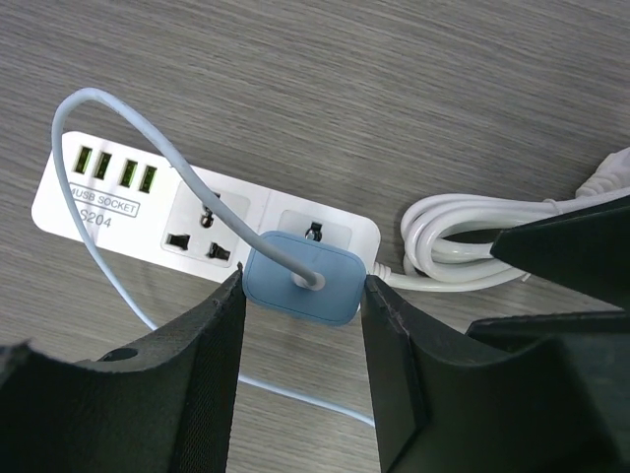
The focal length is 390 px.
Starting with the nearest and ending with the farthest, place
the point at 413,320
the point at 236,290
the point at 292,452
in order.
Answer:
the point at 413,320, the point at 236,290, the point at 292,452

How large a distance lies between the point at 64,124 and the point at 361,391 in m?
0.214

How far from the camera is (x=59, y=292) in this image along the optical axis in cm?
20.0

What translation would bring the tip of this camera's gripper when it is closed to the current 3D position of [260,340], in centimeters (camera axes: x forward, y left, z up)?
(5.5, 2.6, -3.5)

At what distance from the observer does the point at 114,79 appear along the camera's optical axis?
209mm

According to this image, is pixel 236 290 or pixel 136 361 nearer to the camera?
pixel 136 361

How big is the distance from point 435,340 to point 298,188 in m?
0.139

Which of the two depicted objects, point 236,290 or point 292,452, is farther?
point 292,452

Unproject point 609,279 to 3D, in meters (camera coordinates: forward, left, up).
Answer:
(0.145, -0.111, -0.015)

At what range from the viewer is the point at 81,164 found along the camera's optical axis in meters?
0.202

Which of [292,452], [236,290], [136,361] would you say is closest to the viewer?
[136,361]

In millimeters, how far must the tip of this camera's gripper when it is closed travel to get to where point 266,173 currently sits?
84

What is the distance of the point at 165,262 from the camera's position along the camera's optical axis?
20.3cm

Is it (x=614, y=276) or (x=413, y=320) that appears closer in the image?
(x=413, y=320)

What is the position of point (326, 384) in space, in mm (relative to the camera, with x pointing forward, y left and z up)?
(204, -6, -77)

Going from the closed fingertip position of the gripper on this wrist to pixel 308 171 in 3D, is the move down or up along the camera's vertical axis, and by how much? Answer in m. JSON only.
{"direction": "up", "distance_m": 0.054}

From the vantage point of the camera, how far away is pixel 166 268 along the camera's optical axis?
0.204 meters

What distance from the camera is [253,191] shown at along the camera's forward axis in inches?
7.54

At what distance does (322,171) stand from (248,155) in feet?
0.135

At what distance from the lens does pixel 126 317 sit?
20.1 centimetres

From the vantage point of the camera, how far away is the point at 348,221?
183 mm

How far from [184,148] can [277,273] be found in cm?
11.1

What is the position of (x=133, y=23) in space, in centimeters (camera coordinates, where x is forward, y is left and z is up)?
(21.1, 10.1, 11.9)

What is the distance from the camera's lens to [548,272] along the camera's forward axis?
0.154 m

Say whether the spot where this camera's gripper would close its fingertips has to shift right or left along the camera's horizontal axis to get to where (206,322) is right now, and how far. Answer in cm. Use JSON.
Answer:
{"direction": "left", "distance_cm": 2.4}

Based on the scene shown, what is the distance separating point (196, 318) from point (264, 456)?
137 millimetres

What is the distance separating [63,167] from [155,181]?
0.149ft
